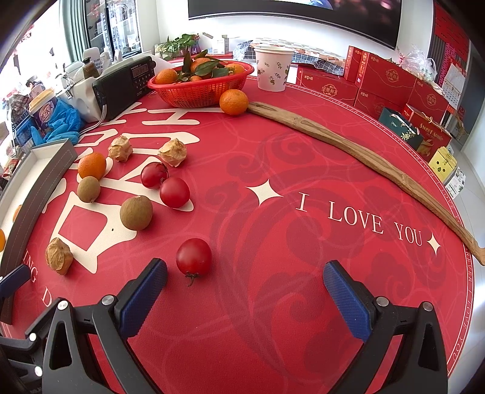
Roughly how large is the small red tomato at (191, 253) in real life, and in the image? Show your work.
True span ≈ 2.3 cm
Edge pixels: (184, 241), (203, 275)
Span in pixels = √((203 - 184)² + (275 - 241)²) = 39 px
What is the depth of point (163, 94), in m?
0.213
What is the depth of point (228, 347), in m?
0.085
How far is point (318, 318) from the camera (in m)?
0.094
